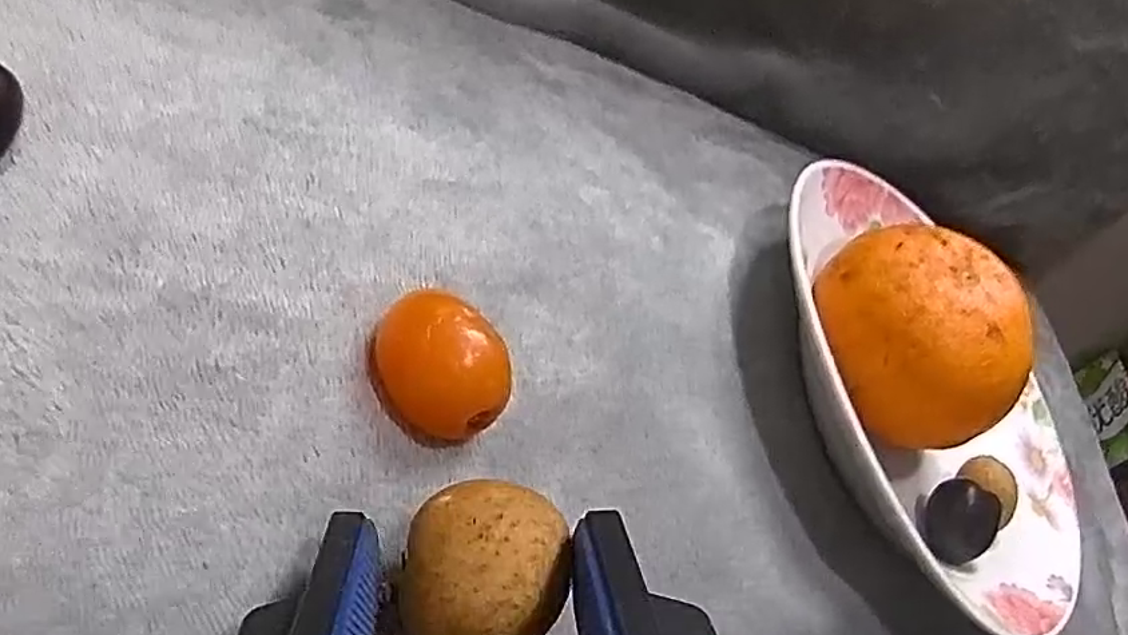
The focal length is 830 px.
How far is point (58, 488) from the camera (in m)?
0.11
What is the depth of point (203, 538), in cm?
11.9
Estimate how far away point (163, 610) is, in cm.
11.0
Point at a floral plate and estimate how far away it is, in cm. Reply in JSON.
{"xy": [1015, 591], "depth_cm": 21.5}
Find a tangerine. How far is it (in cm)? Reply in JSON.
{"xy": [443, 368], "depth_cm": 14.4}
